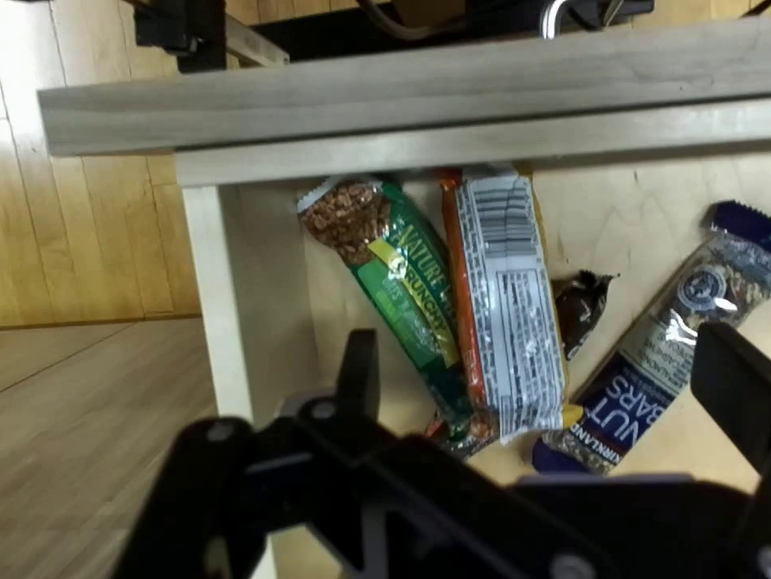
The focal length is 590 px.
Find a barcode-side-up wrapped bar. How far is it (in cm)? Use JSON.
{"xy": [513, 305], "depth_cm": 23.8}
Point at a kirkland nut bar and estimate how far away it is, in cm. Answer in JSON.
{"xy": [650, 361], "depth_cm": 28.2}
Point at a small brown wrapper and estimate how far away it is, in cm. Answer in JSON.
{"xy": [577, 310], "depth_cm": 27.3}
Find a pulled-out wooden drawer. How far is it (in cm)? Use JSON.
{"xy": [221, 322], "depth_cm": 21.4}
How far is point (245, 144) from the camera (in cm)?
19.5
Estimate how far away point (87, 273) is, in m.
1.04
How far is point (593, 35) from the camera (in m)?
0.18
